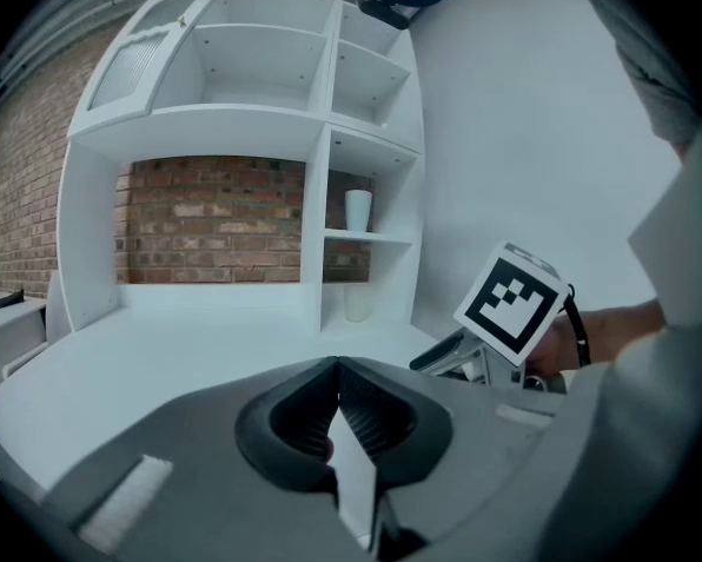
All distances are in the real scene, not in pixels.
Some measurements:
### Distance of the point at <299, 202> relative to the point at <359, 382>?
It comes to 0.673 meters.

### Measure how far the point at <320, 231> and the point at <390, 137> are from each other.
0.318 meters or so.

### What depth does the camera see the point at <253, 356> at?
The camera is 0.319 meters from the point at <253, 356>.

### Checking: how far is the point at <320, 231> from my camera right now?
Approximately 0.368 meters.

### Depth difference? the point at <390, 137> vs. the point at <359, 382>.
Around 0.295 meters deeper.

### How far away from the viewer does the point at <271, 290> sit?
Depth: 0.569 meters.

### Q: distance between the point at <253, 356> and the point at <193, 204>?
approx 0.571 meters

